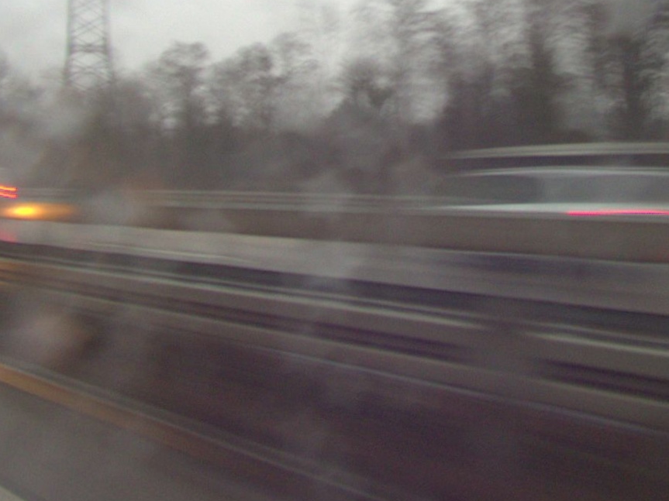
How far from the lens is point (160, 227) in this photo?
5723 millimetres

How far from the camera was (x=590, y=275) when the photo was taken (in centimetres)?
350

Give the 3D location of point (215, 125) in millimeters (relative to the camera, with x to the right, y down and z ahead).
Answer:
(-11039, -11284, 71514)

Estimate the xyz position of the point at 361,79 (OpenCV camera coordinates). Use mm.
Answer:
(2102, -12887, 58750)

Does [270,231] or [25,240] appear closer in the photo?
[270,231]

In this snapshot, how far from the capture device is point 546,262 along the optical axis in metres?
3.50

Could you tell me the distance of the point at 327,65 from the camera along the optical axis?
183 feet

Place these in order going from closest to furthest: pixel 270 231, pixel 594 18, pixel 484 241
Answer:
pixel 484 241
pixel 270 231
pixel 594 18

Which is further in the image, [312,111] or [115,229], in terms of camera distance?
[312,111]

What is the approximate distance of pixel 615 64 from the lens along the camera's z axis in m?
38.0

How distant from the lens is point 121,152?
217 ft

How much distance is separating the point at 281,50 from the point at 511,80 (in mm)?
25689

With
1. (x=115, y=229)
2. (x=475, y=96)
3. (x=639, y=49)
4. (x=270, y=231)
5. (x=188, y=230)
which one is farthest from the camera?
(x=475, y=96)

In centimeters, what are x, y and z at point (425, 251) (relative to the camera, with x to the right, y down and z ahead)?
(51, 0, 431)

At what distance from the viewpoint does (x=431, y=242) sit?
13.4ft

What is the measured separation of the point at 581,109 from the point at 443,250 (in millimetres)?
35165

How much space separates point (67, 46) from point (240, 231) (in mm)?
2081

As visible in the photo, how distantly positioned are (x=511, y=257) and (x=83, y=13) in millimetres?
2150

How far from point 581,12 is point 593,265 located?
119 feet

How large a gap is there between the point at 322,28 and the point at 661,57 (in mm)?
23216

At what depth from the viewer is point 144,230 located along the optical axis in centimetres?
579

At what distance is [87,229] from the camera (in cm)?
647

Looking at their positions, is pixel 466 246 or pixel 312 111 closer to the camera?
pixel 466 246
